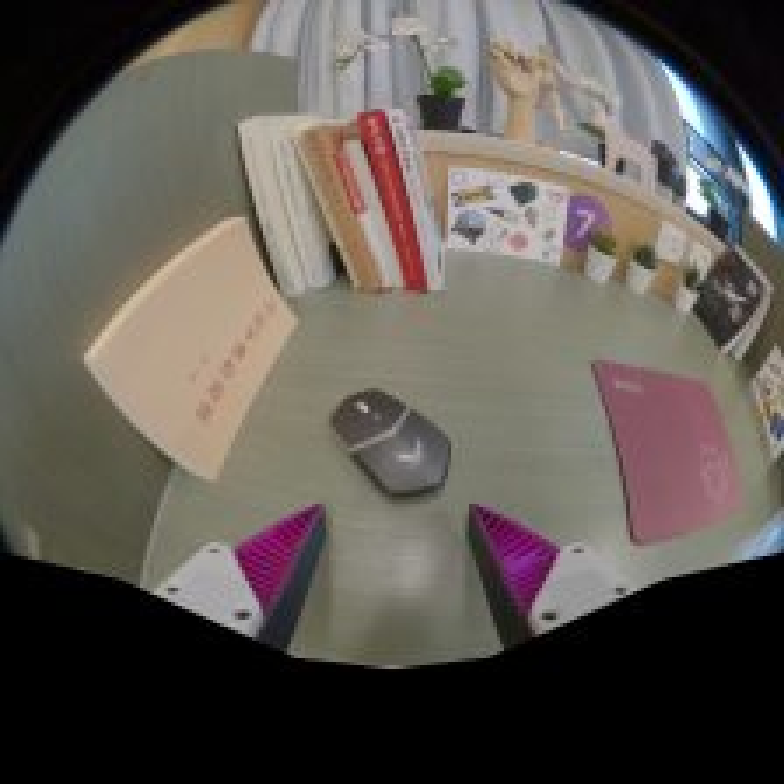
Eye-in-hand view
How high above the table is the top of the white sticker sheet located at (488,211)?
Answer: It reaches 0.137 m.
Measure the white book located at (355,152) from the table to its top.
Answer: It stands 0.198 m high.
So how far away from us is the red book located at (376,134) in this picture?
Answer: Maybe 0.235 m.
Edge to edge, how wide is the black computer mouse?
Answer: roughly 0.053 m
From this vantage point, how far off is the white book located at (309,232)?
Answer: It's 0.342 m away.
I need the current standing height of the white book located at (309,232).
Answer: It stands 0.217 m high.
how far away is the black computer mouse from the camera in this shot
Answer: Looks like 0.217 m.
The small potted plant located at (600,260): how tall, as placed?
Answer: I'd say 0.088 m.
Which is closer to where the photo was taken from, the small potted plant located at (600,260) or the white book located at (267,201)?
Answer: The white book is nearer.
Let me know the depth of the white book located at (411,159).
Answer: About 0.258 m.
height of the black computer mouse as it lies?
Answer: It's 0.032 m tall.
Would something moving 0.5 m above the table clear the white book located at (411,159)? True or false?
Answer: true
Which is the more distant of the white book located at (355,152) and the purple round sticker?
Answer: It would be the purple round sticker.
